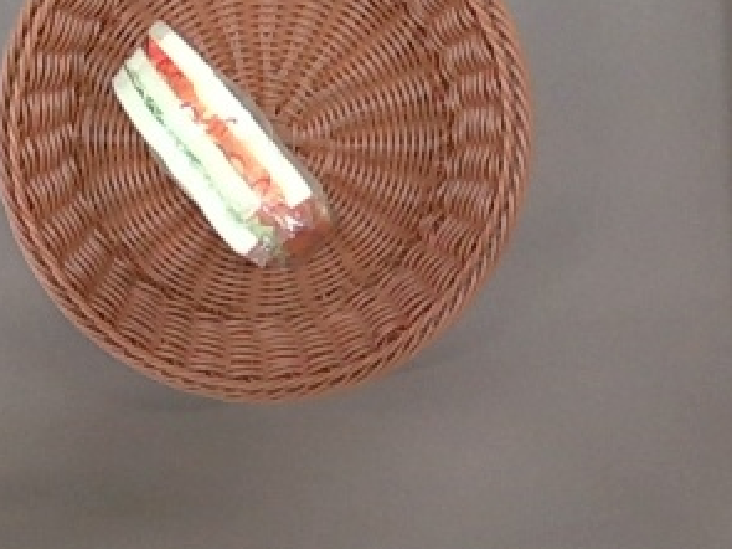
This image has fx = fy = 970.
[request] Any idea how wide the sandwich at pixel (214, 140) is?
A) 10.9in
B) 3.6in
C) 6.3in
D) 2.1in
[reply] D
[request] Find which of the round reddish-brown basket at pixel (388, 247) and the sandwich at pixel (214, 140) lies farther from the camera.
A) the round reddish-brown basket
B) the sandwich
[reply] A
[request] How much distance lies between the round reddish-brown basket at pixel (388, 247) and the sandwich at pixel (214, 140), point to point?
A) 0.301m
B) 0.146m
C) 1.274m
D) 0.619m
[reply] B
